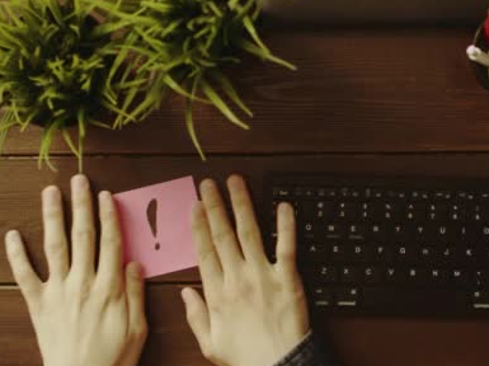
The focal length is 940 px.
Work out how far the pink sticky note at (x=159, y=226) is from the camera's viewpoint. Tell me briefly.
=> Somewhere near 32.0 inches.
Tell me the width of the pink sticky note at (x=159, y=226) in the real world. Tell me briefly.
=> About 3.1 inches.
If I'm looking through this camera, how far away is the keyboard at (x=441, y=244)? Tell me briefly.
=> Maybe 32.0 inches.
